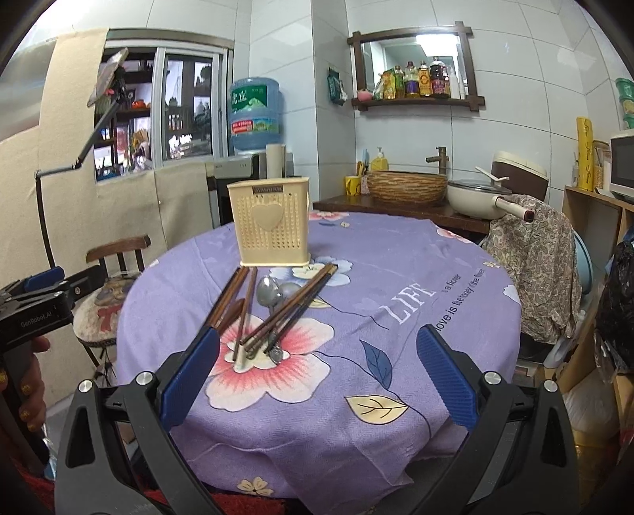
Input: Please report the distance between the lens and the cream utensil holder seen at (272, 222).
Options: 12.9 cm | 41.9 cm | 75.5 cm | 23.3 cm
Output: 41.9 cm
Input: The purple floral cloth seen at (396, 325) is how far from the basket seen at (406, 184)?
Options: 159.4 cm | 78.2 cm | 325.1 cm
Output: 78.2 cm
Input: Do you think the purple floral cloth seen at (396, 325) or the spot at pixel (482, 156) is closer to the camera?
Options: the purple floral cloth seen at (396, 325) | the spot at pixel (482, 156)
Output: the purple floral cloth seen at (396, 325)
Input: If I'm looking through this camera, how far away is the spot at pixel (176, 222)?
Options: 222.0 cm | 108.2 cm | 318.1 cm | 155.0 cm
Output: 108.2 cm
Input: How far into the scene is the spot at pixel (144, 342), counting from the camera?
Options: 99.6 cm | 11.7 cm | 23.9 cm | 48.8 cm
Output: 23.9 cm
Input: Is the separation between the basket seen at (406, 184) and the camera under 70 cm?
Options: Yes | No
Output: No
